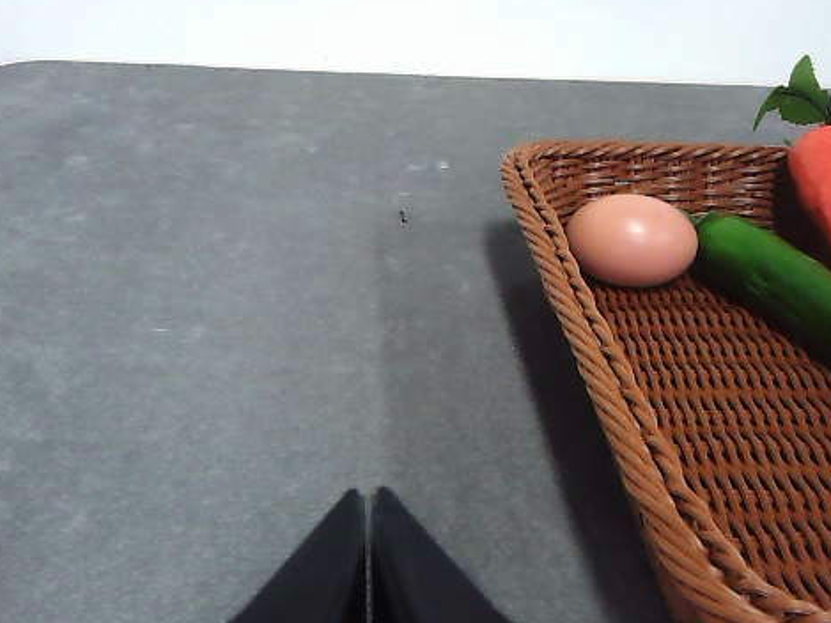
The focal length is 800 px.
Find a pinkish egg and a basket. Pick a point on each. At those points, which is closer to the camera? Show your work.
Pinkish egg: pixel (631, 238), depth: about 39.2 cm
Basket: pixel (640, 459), depth: about 22.9 cm
Depths: 22.9 < 39.2
Closer: basket
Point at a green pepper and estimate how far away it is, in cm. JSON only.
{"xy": [817, 319], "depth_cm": 35.5}
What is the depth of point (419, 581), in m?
0.091
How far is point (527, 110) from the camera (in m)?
0.671
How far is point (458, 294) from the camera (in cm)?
42.5
